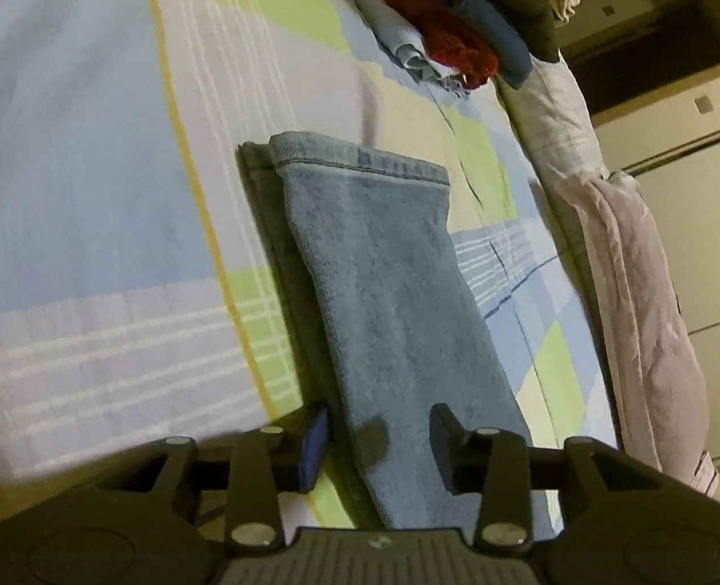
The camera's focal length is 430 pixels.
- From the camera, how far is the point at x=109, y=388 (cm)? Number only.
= 10.0
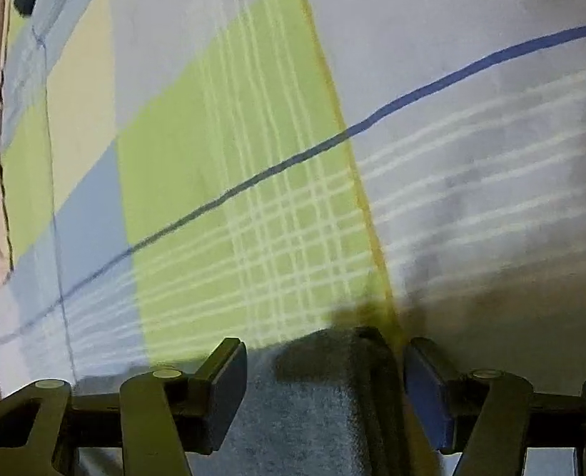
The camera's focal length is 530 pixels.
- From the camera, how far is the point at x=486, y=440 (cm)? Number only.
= 7.3
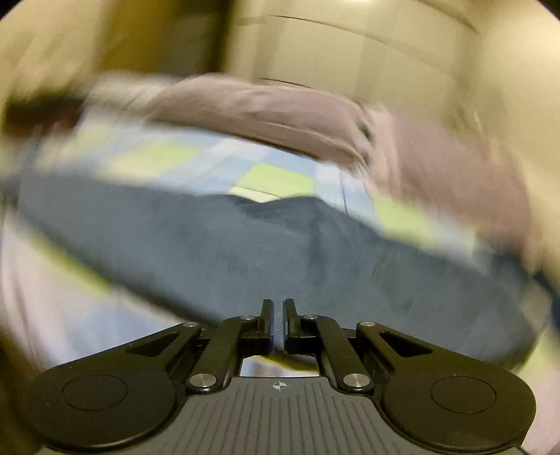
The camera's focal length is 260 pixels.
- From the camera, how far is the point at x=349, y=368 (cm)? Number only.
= 6.2
